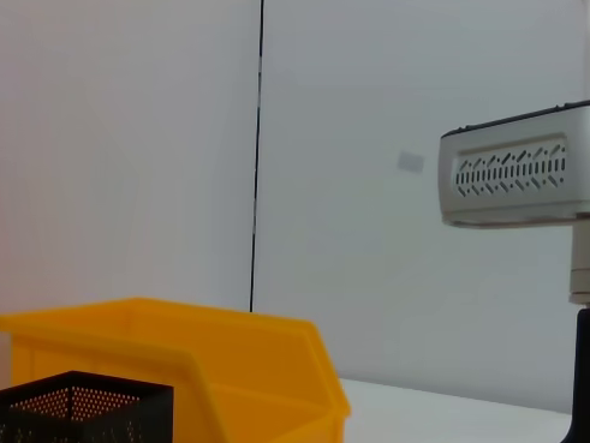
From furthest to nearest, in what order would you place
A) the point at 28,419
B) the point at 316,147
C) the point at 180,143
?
the point at 316,147 → the point at 180,143 → the point at 28,419

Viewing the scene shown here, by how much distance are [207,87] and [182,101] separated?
2.00 inches

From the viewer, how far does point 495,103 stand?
801mm

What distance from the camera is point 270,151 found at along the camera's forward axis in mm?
908

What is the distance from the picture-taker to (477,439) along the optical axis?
25.75 inches

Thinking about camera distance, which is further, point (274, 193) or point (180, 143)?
point (274, 193)

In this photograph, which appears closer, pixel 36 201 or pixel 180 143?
pixel 36 201

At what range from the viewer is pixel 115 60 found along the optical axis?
0.690 metres

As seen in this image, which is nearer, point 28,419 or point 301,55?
point 28,419

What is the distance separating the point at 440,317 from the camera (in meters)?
0.831

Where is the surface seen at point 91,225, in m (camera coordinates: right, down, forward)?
(-0.184, 0.003, 0.667)

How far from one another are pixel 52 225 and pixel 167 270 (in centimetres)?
16.9

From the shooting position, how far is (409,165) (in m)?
0.839

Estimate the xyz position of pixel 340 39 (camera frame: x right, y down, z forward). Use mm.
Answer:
(54, -215, 867)

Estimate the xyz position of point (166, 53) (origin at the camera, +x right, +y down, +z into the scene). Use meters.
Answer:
(-0.131, -0.172, 0.756)

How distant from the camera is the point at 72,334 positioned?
47.9cm

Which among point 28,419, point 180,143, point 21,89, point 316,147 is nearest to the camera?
point 28,419

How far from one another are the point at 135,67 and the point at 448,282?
0.410 metres

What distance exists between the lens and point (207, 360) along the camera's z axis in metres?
0.579

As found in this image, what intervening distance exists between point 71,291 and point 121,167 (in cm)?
12.9

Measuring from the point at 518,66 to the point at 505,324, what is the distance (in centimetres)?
28.0

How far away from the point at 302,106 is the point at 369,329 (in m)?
0.281

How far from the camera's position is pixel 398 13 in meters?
0.840
